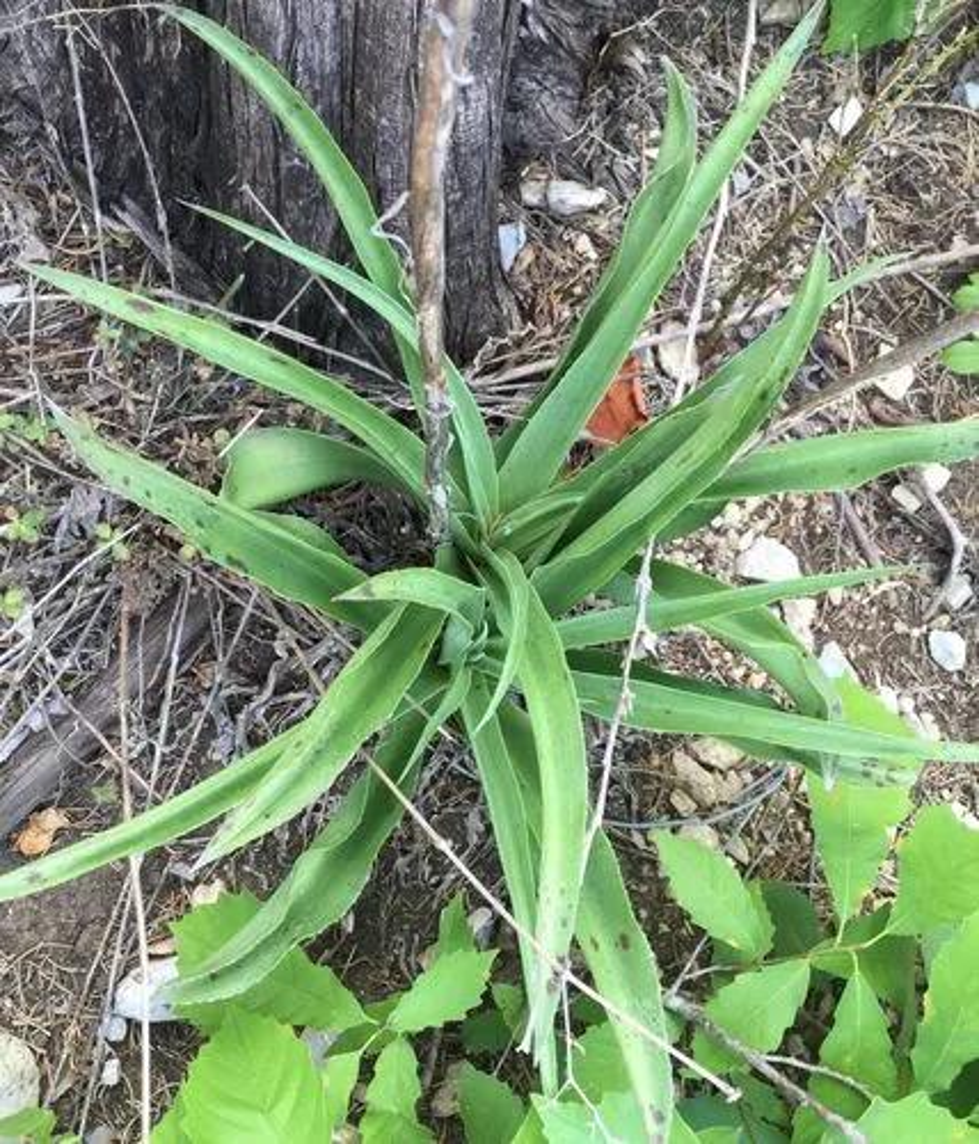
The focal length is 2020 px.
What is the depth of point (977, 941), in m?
0.983
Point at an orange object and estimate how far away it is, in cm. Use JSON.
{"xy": [621, 408], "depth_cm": 120.1}
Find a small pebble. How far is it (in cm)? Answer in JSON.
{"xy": [561, 195], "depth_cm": 124.4}
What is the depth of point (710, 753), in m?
1.201
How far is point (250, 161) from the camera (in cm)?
109.3
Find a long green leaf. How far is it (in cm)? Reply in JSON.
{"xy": [639, 294], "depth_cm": 96.4}
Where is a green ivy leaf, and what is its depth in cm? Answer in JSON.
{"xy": [275, 989], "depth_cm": 101.7}
